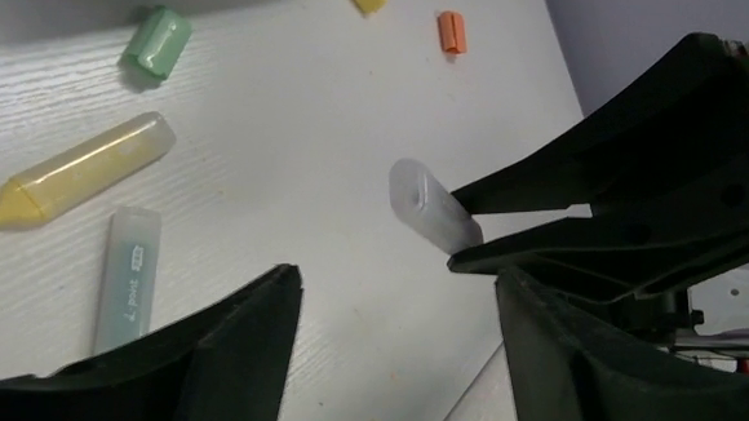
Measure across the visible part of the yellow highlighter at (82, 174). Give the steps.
Physical size ~ 2.4 cm
Edge pixels: (70, 149), (93, 195)
Size in the image = sqrt((93 - 70)**2 + (195 - 149)**2) = 51 px
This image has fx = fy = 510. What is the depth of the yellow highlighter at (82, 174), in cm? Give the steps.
Depth = focal length * physical size / size in the image = 510 * 2.4 / 51 = 24.0 cm
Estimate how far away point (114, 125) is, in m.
0.270
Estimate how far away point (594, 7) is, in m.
0.715
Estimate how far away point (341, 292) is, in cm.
36.6
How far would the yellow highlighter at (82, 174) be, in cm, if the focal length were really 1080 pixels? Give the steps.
Depth = focal length * physical size / size in the image = 1080 * 2.4 / 51 = 50.8 cm
